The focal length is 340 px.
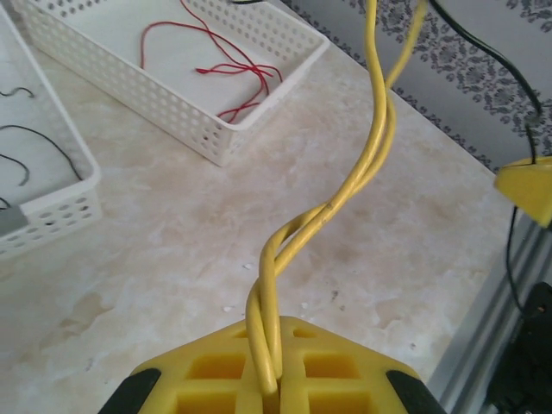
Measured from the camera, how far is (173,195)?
0.388 meters

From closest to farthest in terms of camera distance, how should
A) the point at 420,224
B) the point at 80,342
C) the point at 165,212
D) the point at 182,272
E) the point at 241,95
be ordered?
the point at 80,342, the point at 182,272, the point at 165,212, the point at 420,224, the point at 241,95

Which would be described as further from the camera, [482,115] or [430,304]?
[482,115]

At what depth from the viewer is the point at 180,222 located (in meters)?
0.372

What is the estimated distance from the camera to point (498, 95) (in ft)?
1.860

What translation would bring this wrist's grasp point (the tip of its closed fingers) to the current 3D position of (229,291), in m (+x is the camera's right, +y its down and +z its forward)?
(-0.042, 0.049, 0.254)

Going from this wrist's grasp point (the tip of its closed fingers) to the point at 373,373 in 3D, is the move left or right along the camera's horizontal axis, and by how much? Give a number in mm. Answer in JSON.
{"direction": "right", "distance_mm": 18}

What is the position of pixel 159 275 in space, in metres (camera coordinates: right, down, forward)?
(-0.110, 0.065, 0.337)

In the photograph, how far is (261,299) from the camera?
7.4cm

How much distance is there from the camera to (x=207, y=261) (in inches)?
14.07

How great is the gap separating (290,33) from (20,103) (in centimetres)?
37.2

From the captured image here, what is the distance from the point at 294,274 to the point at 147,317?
15.7cm

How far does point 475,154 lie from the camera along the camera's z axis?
0.643m

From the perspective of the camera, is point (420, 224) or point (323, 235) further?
point (420, 224)

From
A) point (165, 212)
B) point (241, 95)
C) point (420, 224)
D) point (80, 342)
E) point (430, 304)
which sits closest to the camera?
point (80, 342)

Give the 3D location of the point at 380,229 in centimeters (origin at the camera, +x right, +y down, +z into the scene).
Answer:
(14.3, 2.6, 43.9)

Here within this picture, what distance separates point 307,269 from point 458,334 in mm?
192

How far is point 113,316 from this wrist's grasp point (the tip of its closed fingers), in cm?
26.5

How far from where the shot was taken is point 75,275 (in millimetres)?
316

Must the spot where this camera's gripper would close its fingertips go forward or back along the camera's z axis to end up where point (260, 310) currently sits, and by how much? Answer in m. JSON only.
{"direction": "back", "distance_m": 0.020}

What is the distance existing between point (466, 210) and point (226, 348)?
0.522 meters

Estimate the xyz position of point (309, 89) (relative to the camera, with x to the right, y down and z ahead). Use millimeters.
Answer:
(64, -196, 552)

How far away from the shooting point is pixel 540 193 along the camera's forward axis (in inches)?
7.85

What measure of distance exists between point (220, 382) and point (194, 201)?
341 millimetres

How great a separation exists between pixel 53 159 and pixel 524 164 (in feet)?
1.413

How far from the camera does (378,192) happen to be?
47.2 centimetres

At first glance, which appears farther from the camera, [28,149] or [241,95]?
[241,95]
